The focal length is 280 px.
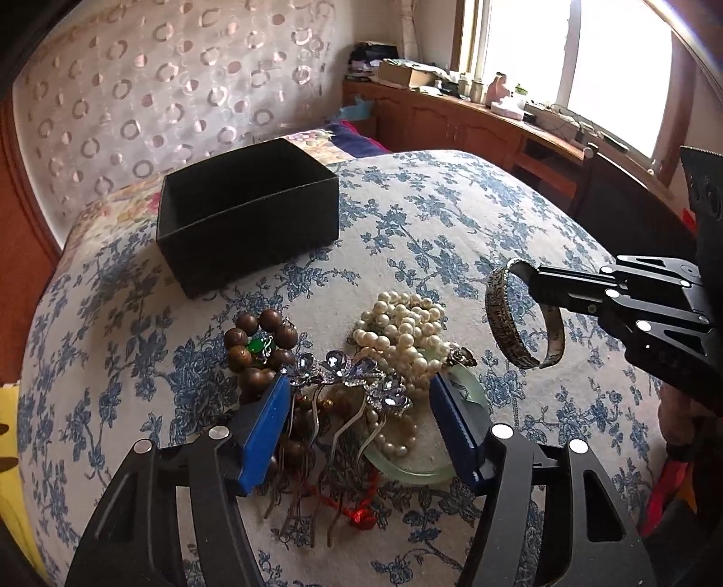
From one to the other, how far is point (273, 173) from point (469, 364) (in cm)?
25.3

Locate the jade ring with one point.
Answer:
(416, 465)

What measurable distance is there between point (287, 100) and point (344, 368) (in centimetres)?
215.8

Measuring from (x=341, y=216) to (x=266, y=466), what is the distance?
214 millimetres

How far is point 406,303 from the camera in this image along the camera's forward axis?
177 mm

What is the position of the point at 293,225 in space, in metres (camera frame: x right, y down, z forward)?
(-0.047, -0.057, 0.184)

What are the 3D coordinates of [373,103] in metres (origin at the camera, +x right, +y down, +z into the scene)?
(0.084, -1.404, 1.538)

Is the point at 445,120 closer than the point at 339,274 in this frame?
No

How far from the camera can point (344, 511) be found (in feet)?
0.333

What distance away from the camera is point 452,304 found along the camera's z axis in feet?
0.602

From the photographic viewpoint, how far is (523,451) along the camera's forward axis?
0.200 ft

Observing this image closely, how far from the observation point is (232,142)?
159.6cm

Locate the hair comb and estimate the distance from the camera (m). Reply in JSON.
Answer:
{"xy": [348, 384], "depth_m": 0.119}

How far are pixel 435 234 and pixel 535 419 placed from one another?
16.9cm

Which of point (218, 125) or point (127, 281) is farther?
point (218, 125)

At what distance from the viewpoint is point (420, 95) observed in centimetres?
123.3

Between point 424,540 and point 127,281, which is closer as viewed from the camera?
point 424,540

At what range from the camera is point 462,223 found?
0.810ft

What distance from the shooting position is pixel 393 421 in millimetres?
131

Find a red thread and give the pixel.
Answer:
[357, 510]

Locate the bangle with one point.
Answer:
(524, 316)

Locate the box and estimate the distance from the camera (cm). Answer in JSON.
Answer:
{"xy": [244, 212], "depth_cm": 15.5}
